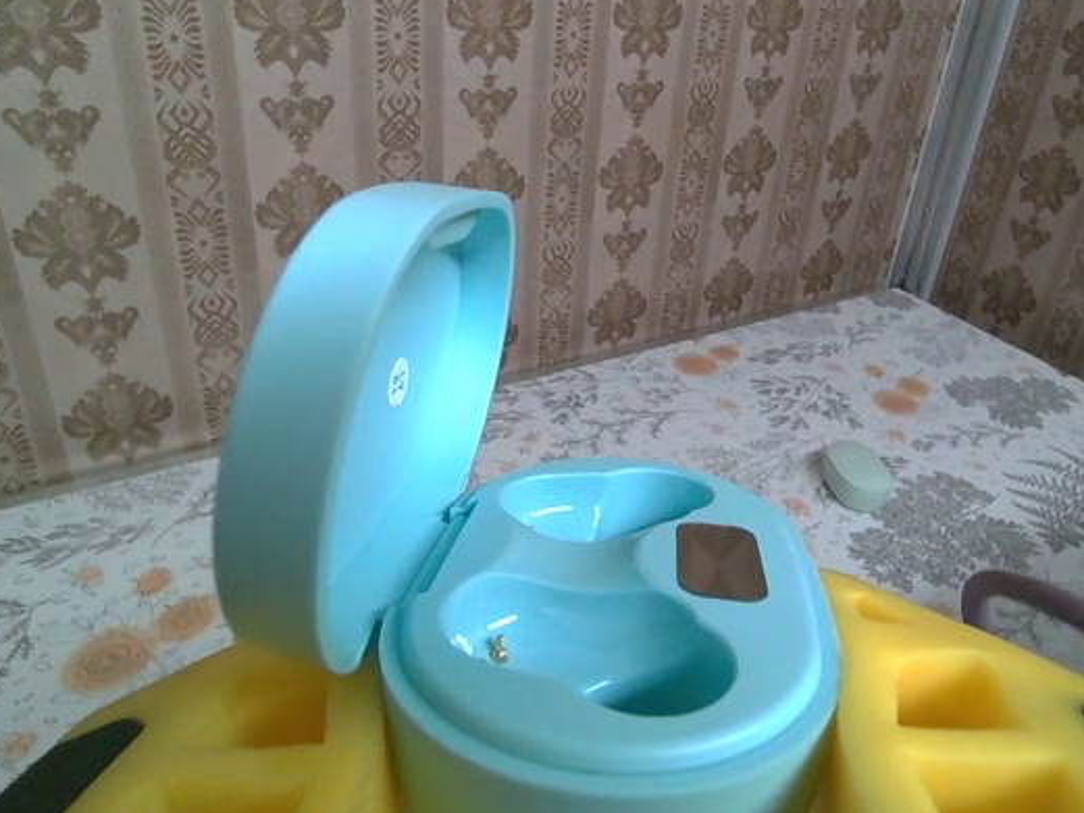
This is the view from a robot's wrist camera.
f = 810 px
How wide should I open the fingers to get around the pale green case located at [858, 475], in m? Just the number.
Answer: 0.058
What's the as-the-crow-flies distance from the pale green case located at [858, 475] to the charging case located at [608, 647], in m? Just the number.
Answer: 0.554
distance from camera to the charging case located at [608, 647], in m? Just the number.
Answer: 0.071
